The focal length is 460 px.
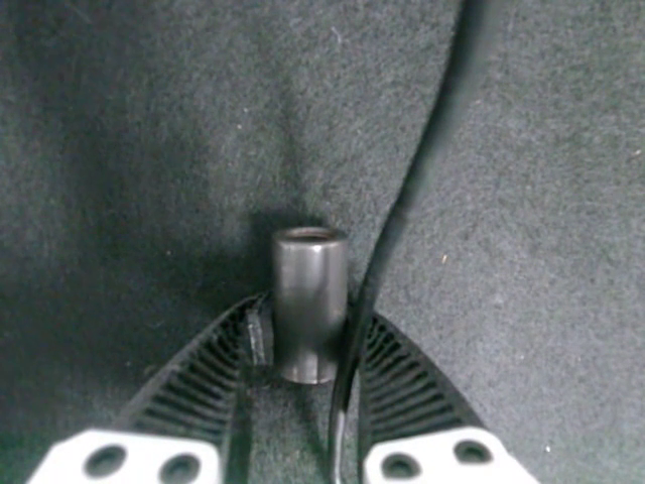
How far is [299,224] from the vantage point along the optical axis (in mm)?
122

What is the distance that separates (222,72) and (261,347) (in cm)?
7.1

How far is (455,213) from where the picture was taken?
121mm

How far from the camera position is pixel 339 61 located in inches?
4.71

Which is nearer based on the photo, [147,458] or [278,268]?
[147,458]

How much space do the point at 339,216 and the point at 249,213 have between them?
0.02 metres

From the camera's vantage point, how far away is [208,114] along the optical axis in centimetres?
11.9

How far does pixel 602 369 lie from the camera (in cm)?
12.6

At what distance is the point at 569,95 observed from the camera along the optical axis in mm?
117

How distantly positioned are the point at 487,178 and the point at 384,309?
0.04 m

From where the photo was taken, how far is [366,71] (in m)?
0.12

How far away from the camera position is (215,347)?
0.10 metres

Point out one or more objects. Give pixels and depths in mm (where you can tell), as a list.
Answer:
- black cable (414,192)
- dark sleeve (307,298): 105 mm

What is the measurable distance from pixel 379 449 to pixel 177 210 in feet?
0.26

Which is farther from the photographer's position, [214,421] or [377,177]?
[377,177]

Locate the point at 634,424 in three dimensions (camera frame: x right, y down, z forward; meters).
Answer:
(0.089, 0.053, 0.127)

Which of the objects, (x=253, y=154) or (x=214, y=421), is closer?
(x=214, y=421)

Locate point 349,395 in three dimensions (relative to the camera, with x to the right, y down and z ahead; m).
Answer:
(0.008, 0.040, 0.114)
